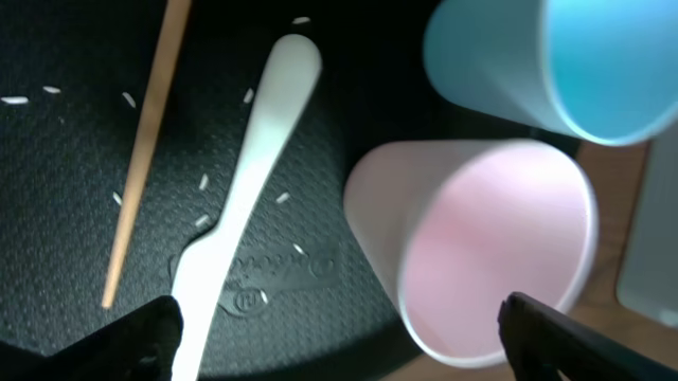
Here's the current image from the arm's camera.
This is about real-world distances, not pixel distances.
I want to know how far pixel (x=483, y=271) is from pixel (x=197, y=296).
5.1 inches
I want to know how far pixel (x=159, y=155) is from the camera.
5.7 inches
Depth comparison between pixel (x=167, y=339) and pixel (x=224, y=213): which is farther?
Pixel (x=224, y=213)
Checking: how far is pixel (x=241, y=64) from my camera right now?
5.7 inches
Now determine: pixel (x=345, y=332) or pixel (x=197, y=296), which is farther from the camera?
Pixel (x=345, y=332)
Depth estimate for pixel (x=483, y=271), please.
5.6 inches
